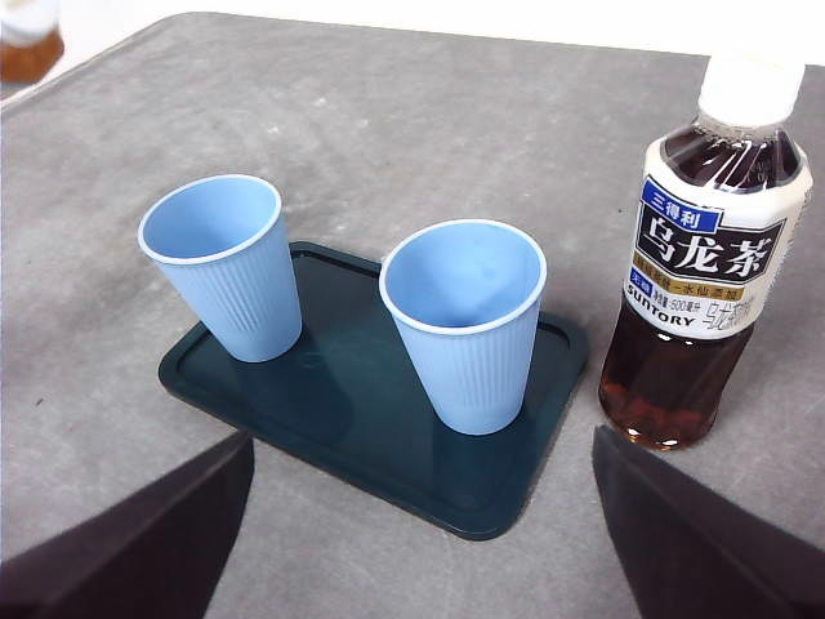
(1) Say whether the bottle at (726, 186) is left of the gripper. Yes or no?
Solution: no
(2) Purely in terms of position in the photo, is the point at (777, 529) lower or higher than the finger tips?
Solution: lower
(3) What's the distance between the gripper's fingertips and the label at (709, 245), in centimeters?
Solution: 15.6 centimeters
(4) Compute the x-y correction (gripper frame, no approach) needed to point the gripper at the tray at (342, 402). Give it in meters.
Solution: 0.051 meters left, then 0.117 meters down
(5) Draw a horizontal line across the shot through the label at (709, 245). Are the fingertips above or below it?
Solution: below
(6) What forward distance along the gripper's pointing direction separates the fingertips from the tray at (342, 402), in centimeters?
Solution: 21.5 centimeters
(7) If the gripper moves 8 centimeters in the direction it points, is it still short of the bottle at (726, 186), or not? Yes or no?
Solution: yes
